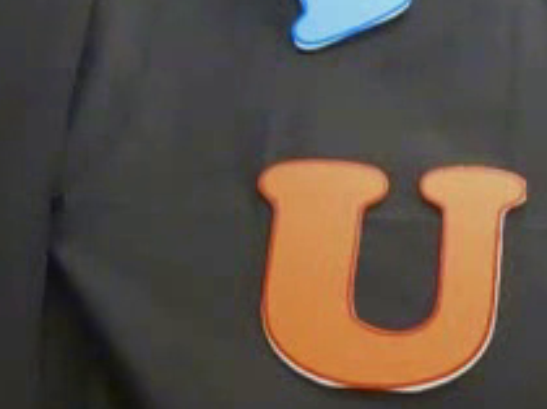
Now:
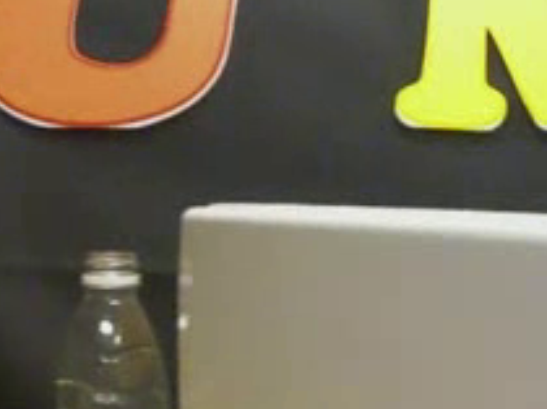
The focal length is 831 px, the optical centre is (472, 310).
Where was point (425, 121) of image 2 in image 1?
out of view
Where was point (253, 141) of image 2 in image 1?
[520, 406]
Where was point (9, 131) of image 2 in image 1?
[296, 386]
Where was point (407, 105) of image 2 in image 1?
out of view
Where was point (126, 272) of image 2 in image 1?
out of view
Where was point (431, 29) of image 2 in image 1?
out of view
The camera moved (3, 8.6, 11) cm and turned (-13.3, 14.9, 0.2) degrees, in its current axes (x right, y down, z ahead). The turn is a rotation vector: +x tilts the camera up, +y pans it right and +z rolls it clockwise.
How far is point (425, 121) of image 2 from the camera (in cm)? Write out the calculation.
Same point in image 1: out of view, so can't triangulate
Depth ~ 79.3 cm
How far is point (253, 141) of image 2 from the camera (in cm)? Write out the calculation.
Same point in image 1: (520, 406)
Lens distortion: too large to triangulate
Depth ~ 75.6 cm
